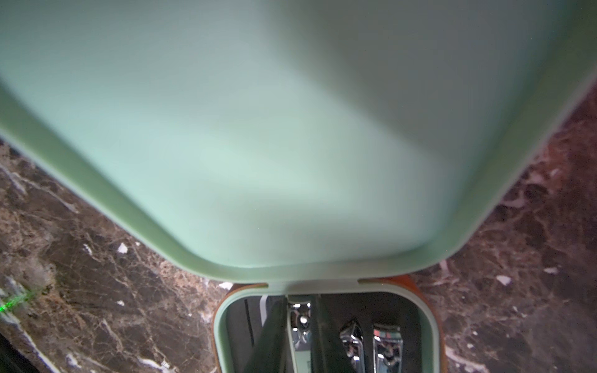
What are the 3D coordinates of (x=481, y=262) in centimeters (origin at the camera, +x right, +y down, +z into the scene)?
(9.2, 3.3, 10.3)

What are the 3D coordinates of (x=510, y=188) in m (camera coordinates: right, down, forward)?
(0.099, -0.002, 0.096)

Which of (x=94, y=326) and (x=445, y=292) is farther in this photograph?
(x=94, y=326)

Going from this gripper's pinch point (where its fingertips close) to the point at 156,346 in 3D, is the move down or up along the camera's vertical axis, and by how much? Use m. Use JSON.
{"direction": "down", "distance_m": 0.046}

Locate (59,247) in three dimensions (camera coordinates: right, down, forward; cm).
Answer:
(-15.4, 3.4, 13.7)

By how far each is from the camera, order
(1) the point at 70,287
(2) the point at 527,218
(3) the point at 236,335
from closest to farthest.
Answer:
(2) the point at 527,218, (3) the point at 236,335, (1) the point at 70,287

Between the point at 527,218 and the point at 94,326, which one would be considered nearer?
the point at 527,218

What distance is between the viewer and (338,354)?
0.209 feet

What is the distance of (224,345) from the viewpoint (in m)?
0.118

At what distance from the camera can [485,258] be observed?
0.103m

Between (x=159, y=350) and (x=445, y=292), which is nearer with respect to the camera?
(x=445, y=292)

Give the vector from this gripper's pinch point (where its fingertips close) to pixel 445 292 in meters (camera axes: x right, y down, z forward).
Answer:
(0.077, -0.002, 0.012)

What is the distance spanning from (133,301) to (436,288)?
0.181m

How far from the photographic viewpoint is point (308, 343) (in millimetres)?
108

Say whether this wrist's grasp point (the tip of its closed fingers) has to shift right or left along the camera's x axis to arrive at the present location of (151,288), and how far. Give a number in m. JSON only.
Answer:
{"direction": "left", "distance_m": 0.092}

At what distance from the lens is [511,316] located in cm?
10.5

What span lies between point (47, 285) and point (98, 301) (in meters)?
0.040

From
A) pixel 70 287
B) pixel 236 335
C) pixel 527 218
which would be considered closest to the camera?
pixel 527 218

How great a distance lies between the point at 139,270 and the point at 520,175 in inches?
8.28

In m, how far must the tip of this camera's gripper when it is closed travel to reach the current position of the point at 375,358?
0.050

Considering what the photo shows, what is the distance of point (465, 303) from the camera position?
0.352ft

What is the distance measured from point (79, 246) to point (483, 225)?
233 millimetres

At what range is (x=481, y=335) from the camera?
10.9 centimetres

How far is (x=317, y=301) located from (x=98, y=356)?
173mm

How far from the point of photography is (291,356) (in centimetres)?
10.7

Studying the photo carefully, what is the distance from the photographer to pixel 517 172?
95 mm
